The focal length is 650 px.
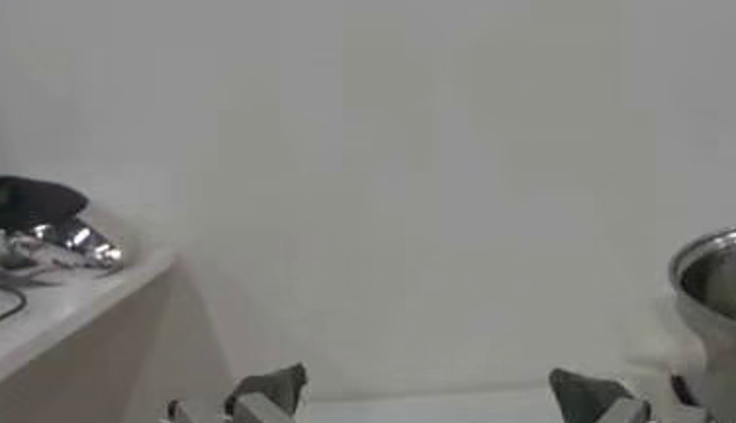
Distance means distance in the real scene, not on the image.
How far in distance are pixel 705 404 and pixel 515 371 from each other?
38.2 centimetres

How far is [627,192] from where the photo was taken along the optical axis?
0.67 m

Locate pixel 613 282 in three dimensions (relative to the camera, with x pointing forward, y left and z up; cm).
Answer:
(69.0, -26.9, -7.8)

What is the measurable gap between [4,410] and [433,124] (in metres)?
0.63

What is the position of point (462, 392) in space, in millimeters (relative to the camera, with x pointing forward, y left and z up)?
(734, -110, -209)

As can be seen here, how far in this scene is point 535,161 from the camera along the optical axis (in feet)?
2.22

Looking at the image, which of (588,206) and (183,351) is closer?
(588,206)

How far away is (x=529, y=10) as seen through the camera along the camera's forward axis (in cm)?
65.1

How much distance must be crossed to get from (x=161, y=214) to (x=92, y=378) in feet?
0.75

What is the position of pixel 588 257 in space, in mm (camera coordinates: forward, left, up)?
(688, -240, -50)

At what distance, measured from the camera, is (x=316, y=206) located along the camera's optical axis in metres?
0.72

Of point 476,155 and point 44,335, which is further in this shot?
point 476,155

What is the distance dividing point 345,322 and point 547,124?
31.2cm

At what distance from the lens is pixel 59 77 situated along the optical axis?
729 mm

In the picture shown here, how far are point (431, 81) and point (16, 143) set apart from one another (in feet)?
1.55

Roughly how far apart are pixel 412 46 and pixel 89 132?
370 mm

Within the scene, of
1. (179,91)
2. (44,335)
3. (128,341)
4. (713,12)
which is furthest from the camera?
(128,341)

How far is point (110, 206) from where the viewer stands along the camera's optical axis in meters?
0.75

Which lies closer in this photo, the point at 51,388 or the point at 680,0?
the point at 680,0

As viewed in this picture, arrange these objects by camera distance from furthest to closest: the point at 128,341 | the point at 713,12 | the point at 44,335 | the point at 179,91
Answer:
1. the point at 128,341
2. the point at 179,91
3. the point at 713,12
4. the point at 44,335

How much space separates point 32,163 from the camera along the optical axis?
2.468 feet

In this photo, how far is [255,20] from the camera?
68.9 centimetres

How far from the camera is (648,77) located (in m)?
0.65
